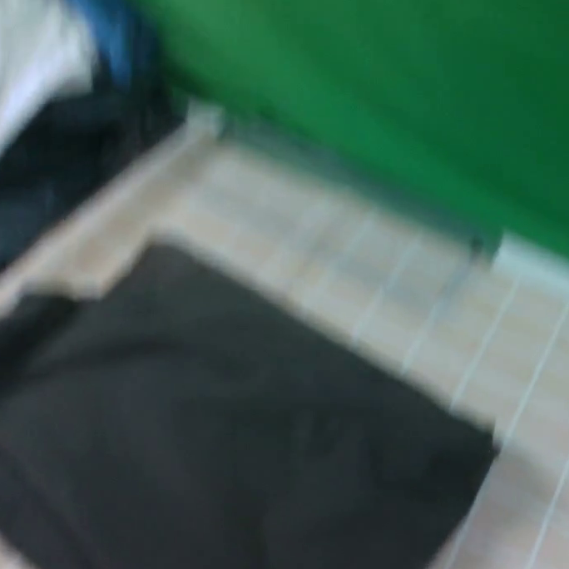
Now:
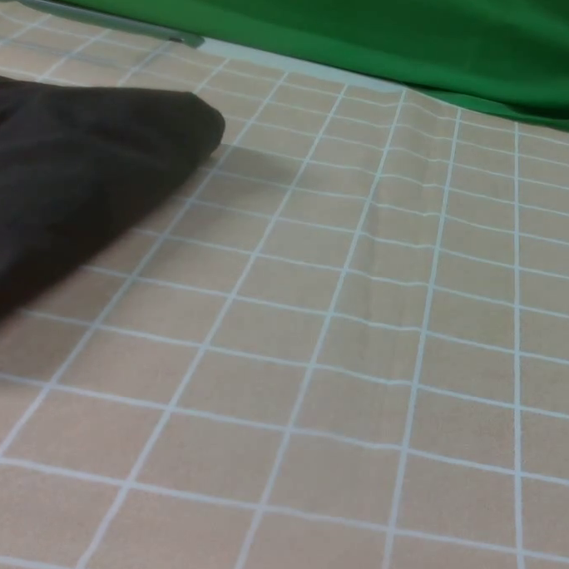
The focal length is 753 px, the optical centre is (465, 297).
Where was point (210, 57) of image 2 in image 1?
[500, 283]
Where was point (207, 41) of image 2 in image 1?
[503, 246]
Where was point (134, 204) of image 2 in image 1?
[420, 549]
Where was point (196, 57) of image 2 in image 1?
[488, 285]
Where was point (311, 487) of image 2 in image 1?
out of view
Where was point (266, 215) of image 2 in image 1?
[524, 559]
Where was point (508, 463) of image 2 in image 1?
out of view
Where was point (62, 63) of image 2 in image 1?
[377, 303]
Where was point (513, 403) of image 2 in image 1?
out of view
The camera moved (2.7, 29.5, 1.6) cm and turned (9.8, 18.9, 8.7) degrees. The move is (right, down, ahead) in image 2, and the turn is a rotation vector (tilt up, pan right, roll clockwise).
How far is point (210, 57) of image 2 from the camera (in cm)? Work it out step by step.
Match in image 1: (500, 283)
Lens distortion: small
Without the rotation = (500, 283) rotated by (-9.8, -18.9, -8.7) degrees = (253, 430)
Disparity in y = 430 - 57 = 373 px
Pixels from centre = 430 - 297 = 133 px
Depth = (focal length × move down - pixels from centre × move ahead) / disparity = (753 × 29.5 - 133 × 1.6) / 373 = (22213.5 - 212.8) / 373 = 22000.7 / 373 = 59.0 cm
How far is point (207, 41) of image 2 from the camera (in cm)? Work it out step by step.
Match in image 1: (503, 246)
Lens distortion: small
Without the rotation = (503, 246) rotated by (-9.8, -18.9, -8.7) degrees = (251, 391)
Disparity in y = 391 - 41 = 350 px
Pixels from centre = 391 - 297 = 94 px
Depth = (focal length × move down - pixels from centre × move ahead) / disparity = (753 × 29.5 - 94 × 1.6) / 350 = (22213.5 - 150.4) / 350 = 22063.1 / 350 = 63.0 cm
